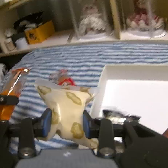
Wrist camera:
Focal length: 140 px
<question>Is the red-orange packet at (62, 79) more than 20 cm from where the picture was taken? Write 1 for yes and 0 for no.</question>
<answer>1</answer>
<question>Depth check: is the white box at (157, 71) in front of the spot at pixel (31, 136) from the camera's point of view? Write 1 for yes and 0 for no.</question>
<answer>0</answer>
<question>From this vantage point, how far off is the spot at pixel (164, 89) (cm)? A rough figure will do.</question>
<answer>31 cm</answer>
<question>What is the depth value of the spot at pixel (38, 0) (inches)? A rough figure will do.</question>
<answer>30 in</answer>
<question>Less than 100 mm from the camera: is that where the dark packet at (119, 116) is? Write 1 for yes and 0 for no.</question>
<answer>0</answer>
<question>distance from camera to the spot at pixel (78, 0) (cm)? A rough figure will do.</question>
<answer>49 cm</answer>
